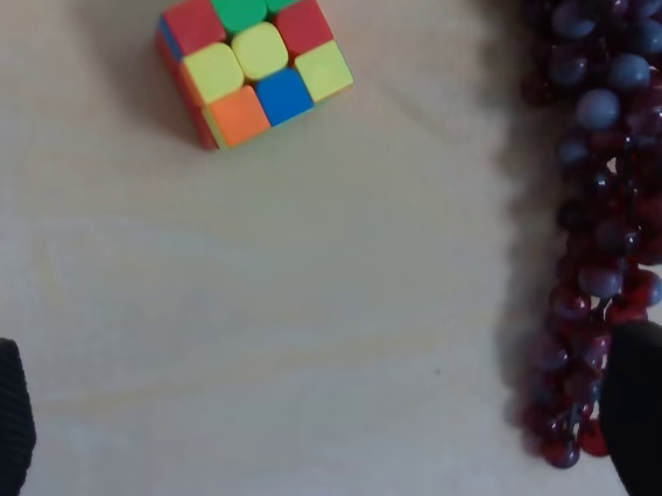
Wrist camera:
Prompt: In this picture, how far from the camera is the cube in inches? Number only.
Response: 10.4

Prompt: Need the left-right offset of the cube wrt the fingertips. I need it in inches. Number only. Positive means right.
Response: -0.6

